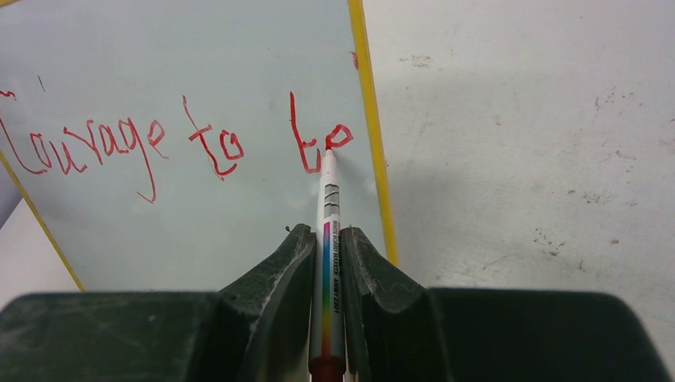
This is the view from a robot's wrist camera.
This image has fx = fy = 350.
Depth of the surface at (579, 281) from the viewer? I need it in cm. roughly 24.7 cm
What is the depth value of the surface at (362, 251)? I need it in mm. roughly 108 mm
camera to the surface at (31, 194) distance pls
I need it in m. roughly 0.327 m
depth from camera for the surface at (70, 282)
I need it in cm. roughly 43.8 cm
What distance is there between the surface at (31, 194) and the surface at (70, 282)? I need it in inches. roughly 6.6 in
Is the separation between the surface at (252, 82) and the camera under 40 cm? yes
